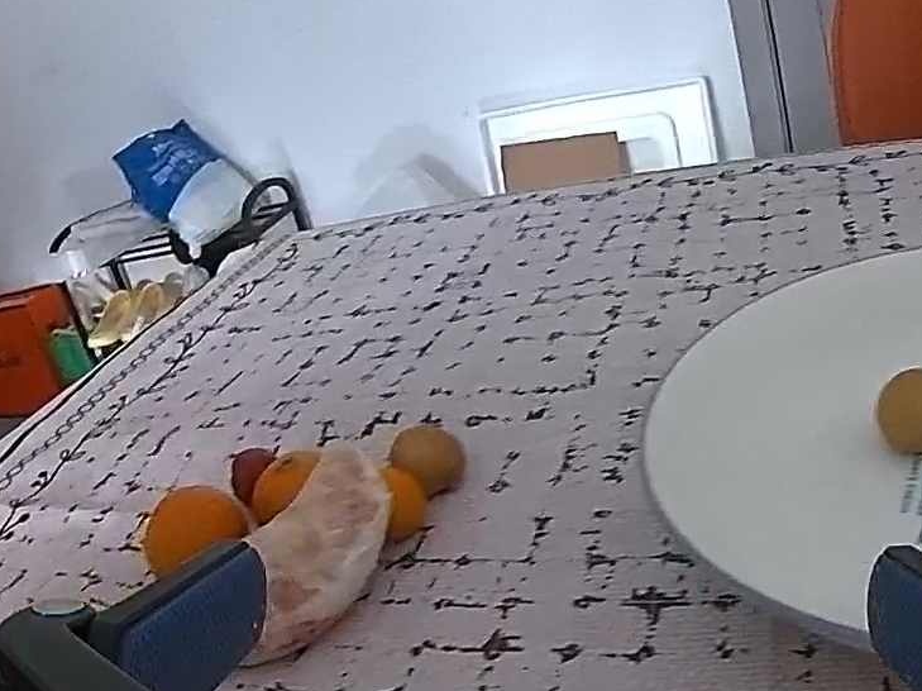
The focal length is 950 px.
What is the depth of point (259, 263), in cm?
64.1
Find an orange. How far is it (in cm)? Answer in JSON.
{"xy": [187, 519], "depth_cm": 29.6}
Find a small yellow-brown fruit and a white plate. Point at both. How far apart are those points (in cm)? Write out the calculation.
Small yellow-brown fruit: at (917, 405), depth ≈ 27.8 cm
White plate: at (777, 480), depth ≈ 28.1 cm
Gap in the image plane ≈ 5.0 cm
Depth gap = 28.1 - 27.8 = 0.3 cm
Total distance = √(gap in the image plane² + depth gap²) = √(5.0² + 0.3²) = 5.0 cm
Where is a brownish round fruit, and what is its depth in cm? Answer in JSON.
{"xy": [425, 451], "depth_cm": 33.2}
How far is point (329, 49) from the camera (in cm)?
190.7
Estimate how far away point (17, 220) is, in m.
2.265
